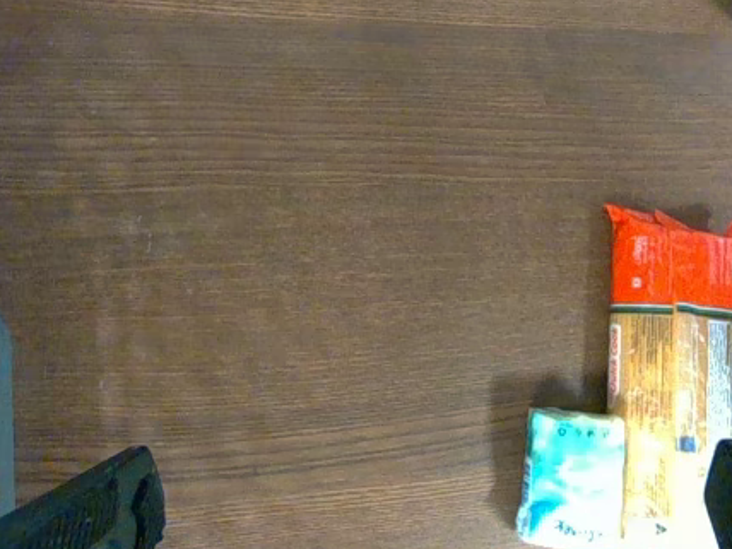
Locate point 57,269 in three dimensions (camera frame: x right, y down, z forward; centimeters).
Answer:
(-16.8, -0.3, 32.9)

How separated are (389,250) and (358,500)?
0.481 ft

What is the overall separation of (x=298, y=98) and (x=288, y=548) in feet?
0.862

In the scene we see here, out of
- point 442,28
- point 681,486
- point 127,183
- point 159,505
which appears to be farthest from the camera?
point 442,28

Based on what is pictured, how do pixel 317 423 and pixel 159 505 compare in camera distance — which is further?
pixel 317 423

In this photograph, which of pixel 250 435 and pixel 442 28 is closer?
pixel 250 435

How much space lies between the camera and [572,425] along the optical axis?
30.0cm

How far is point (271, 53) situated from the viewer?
350 millimetres

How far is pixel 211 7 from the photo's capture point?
352 mm

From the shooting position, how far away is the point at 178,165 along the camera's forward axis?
339 mm

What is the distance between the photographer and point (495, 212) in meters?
0.346

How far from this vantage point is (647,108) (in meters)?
0.360

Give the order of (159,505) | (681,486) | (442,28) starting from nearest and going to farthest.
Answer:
(159,505) < (681,486) < (442,28)

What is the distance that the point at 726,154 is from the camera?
35.9 centimetres

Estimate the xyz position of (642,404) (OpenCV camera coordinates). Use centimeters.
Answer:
(16.2, 7.6, 30.6)

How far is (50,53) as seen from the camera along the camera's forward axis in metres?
0.344

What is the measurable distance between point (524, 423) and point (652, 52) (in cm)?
27.0

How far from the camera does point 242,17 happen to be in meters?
0.352

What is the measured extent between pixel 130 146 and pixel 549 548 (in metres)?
0.343

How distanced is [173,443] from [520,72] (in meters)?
0.310

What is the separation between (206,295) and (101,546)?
0.814 ft

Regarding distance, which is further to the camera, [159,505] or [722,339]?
[722,339]

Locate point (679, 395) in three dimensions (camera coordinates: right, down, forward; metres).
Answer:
(0.181, 0.071, 0.299)
